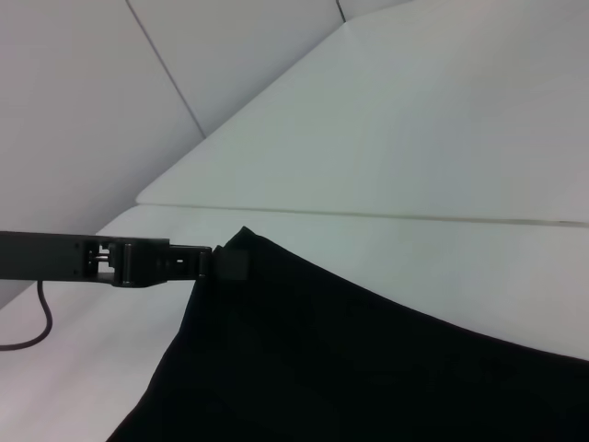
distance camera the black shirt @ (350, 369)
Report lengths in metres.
0.340 m
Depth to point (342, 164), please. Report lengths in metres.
0.583 m
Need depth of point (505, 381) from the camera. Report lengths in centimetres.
28.8 cm
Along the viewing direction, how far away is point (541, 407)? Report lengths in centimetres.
26.9 cm
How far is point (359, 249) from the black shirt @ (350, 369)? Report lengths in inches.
5.0 in
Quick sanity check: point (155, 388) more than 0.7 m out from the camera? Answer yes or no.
no
